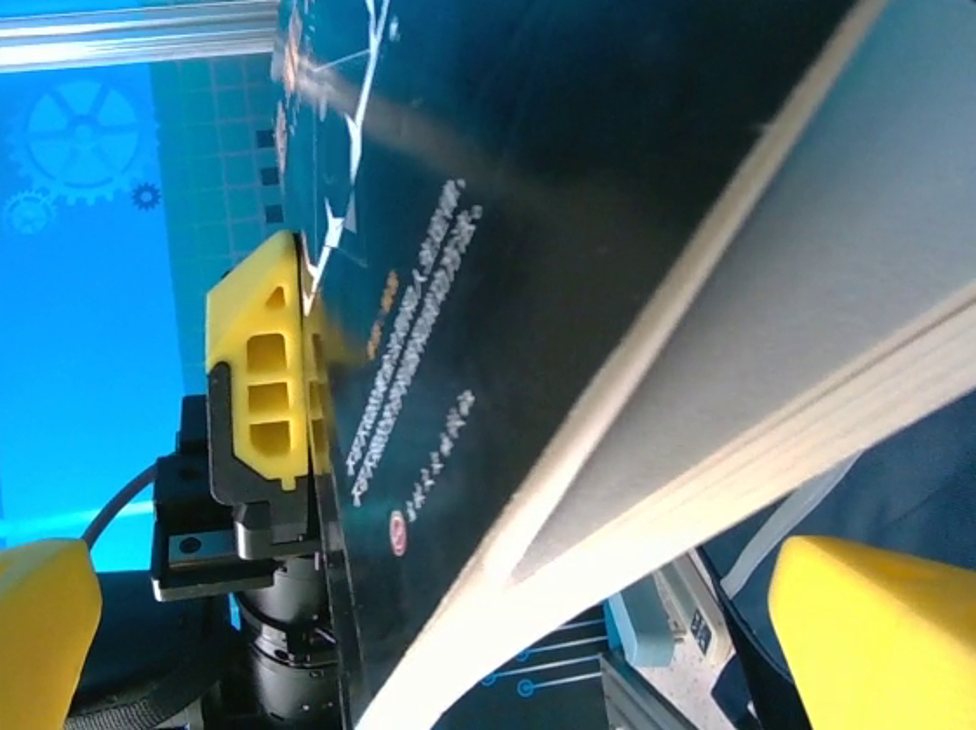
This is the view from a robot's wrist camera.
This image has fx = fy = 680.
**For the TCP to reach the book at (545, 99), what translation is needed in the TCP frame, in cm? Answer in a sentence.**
The end effector reaches the book at (545, 99) with its fingertips after moving 1.1cm to the right, 6.2cm up and 0.3cm forward.

